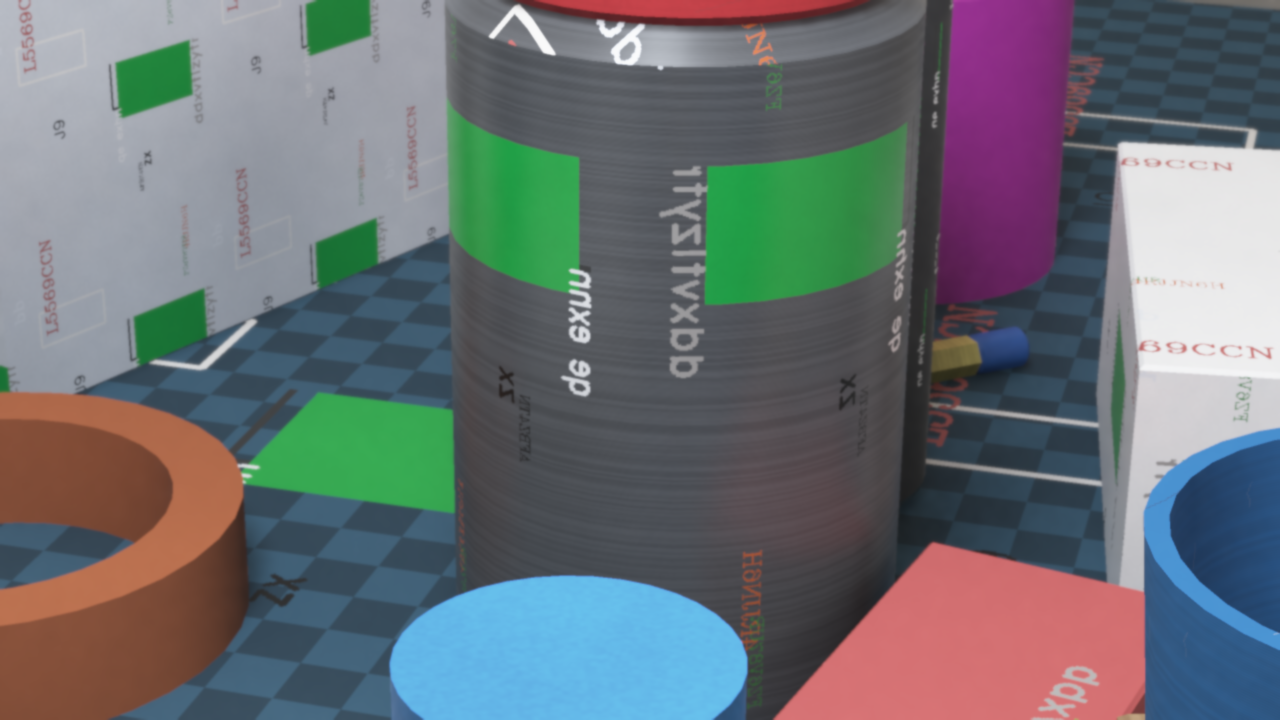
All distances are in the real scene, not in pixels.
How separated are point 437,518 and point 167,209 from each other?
0.12 metres

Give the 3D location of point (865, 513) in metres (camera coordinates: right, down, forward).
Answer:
(0.040, 0.027, 0.462)

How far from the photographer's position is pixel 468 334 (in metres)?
0.46

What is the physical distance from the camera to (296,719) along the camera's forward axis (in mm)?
483

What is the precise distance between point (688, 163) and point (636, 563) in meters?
0.07

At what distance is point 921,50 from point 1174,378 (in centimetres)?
8.2

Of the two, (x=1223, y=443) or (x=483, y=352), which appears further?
(x=483, y=352)

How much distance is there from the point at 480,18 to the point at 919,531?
17.6 cm

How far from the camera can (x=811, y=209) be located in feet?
1.40

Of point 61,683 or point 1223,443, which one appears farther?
point 61,683

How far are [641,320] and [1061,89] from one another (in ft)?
0.89

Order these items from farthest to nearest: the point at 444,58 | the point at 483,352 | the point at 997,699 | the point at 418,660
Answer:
the point at 444,58, the point at 483,352, the point at 997,699, the point at 418,660

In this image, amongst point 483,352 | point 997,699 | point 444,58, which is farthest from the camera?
point 444,58

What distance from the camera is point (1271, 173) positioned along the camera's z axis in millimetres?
575

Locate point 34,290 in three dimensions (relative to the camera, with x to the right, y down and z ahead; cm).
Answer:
(-13.7, -1.6, 59.5)

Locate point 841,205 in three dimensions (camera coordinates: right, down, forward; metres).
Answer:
(0.033, -0.025, 0.431)

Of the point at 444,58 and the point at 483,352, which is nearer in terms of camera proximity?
the point at 483,352

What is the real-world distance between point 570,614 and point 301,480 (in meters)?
0.35

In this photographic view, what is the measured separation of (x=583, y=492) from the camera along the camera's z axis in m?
0.45

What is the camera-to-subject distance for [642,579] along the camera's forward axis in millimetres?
449

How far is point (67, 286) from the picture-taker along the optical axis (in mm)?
603

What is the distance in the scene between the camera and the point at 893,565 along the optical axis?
0.48m

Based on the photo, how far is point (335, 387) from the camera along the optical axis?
24.40 inches
